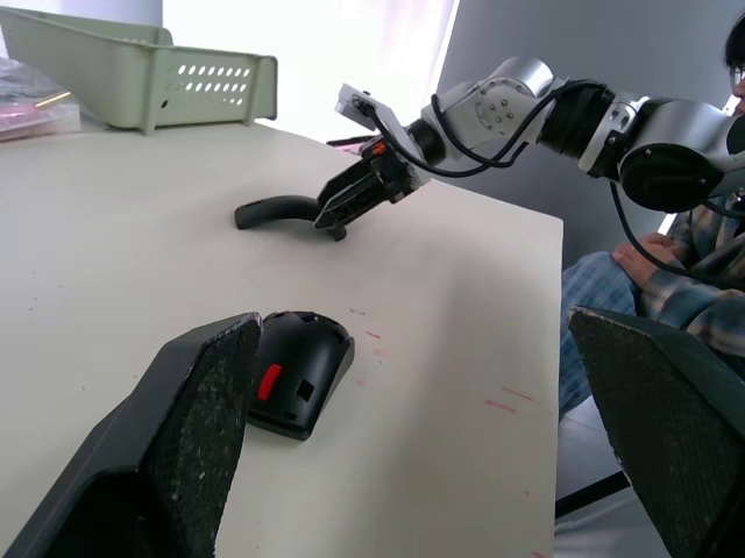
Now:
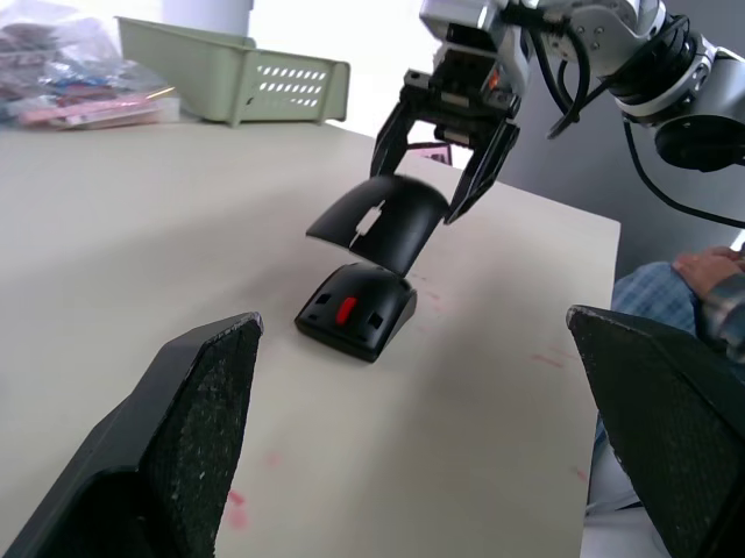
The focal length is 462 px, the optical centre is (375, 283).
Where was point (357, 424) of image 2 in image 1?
[286, 539]
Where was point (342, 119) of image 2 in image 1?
[273, 117]
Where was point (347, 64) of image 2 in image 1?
[273, 58]
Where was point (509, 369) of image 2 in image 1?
[460, 423]
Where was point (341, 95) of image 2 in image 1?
[270, 93]
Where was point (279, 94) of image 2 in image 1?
[199, 94]
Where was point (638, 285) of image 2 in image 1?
[581, 277]
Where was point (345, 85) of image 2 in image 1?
[273, 81]
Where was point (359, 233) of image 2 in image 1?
moved
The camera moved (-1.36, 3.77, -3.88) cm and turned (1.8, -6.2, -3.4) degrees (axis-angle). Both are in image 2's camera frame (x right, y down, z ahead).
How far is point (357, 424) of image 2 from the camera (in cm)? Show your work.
Same point in image 1: (286, 539)
Lens distortion: small
Corrected for the turn = (286, 539) rotated by (-1.8, 6.2, 3.4) degrees = (320, 550)
Shift in y = 550 - 424 = 126 px
Pixels from centre = 550 - 283 = 267 px
Depth = (focal length × move down - pixels from centre × move ahead) / shift = (462 × 3.77 - 267 × (-3.88)) / 126 = (1741.74 - (-1035.96)) / 126 = 2777.7 / 126 = 22.0 cm
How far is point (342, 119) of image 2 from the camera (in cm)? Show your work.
Same point in image 1: (273, 117)
Lens distortion: small
Corrected for the turn = (273, 117) rotated by (-1.8, 6.2, 3.4) degrees = (334, 132)
Shift in y = 132 - 119 = 13 px
Pixels from centre = 132 - 283 = -151 px
Depth = (focal length × move down - pixels from centre × move ahead) / shift = (462 × 3.77 - (-151) × (-3.88)) / 13 = (1741.74 - 585.88) / 13 = 1155.86 / 13 = 88.9 cm
